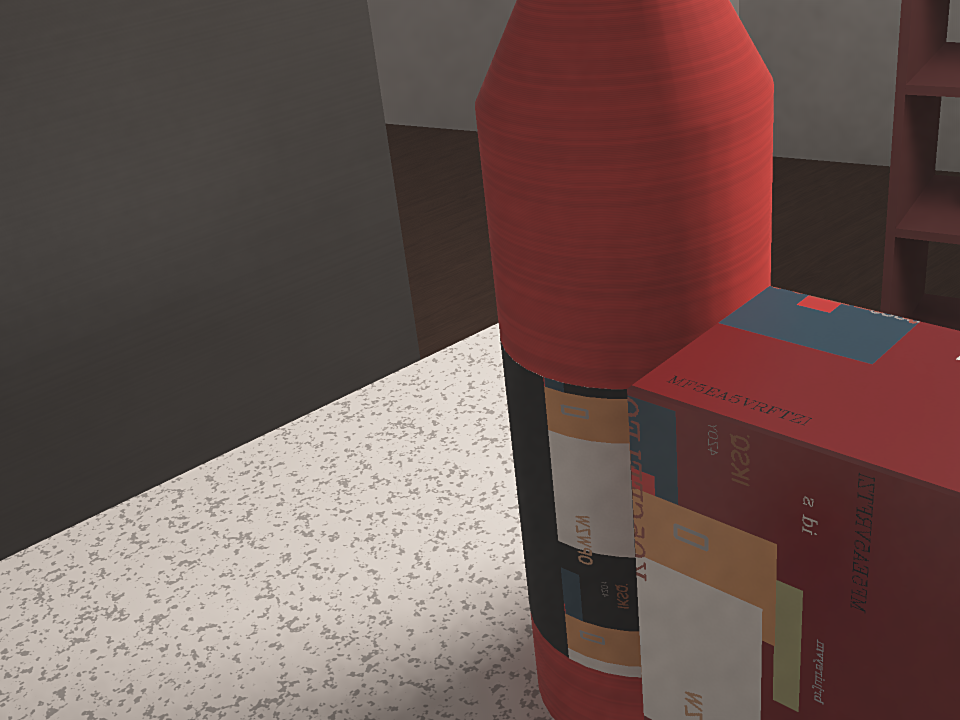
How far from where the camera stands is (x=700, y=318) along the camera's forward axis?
329 millimetres

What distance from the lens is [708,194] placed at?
0.312 m

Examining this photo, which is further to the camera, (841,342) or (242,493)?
(242,493)

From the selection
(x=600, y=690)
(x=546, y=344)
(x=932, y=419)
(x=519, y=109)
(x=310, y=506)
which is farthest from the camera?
(x=310, y=506)

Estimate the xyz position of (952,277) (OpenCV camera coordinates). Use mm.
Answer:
(1171, -205, 2815)

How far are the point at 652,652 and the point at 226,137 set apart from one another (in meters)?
0.551

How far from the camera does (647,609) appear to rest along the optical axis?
291mm

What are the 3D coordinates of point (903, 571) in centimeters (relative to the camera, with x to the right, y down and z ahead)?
(8.6, 4.3, 23.0)

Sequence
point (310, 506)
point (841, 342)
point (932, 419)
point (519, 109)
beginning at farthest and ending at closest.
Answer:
point (310, 506) > point (519, 109) > point (841, 342) > point (932, 419)

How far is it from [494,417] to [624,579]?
265 mm

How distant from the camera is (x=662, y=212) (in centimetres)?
31.0

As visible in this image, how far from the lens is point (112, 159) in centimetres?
70.8

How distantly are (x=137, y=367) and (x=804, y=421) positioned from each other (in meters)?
0.602

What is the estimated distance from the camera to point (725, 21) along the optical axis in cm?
31.1

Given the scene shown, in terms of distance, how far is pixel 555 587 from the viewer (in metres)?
0.391

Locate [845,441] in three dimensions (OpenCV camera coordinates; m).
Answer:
(0.075, 0.017, 0.232)

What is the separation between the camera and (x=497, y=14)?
403.1 centimetres

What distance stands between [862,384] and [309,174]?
1.984 feet

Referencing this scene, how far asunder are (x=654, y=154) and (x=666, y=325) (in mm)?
52

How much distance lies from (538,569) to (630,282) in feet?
0.409

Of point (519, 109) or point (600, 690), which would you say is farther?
point (600, 690)

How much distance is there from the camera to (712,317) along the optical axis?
33.0 cm
